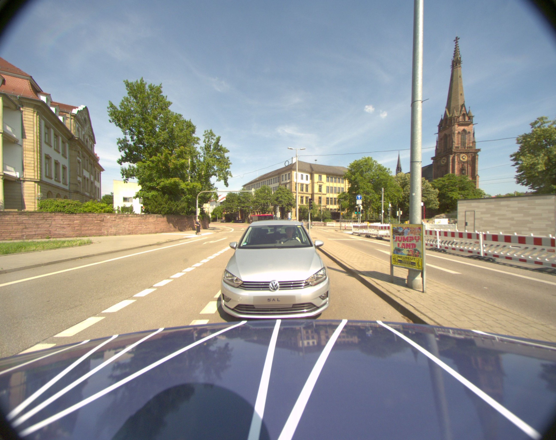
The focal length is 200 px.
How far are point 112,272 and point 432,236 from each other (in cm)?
1455

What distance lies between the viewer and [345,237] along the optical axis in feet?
62.6

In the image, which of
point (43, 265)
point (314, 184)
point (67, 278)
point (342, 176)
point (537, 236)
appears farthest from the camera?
point (342, 176)

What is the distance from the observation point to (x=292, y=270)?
3033mm

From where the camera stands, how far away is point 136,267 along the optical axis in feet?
24.9

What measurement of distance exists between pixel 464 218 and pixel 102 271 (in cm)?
1927

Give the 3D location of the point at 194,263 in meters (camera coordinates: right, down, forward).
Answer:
(-3.41, 1.67, 7.90)

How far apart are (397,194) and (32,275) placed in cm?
6283

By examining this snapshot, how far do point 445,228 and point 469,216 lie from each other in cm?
612

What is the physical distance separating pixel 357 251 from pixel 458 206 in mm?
8667

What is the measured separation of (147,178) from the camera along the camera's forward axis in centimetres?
2528

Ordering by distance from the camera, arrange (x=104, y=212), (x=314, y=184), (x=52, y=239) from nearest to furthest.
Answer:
(x=52, y=239) → (x=104, y=212) → (x=314, y=184)

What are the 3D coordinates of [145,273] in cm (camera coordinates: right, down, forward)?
(-453, 173, 663)

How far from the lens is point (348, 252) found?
902 centimetres

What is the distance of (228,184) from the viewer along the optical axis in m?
29.5

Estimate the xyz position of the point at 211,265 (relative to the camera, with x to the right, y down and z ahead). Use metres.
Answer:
(-2.63, 1.68, 7.56)

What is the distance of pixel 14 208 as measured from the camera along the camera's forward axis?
22128 millimetres

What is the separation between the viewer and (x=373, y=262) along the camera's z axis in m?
6.87

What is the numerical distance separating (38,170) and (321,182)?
67.3 meters

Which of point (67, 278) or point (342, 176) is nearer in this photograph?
point (67, 278)

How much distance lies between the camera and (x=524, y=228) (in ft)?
34.9

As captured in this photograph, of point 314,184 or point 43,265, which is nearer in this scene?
point 43,265

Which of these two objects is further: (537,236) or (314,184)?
(314,184)
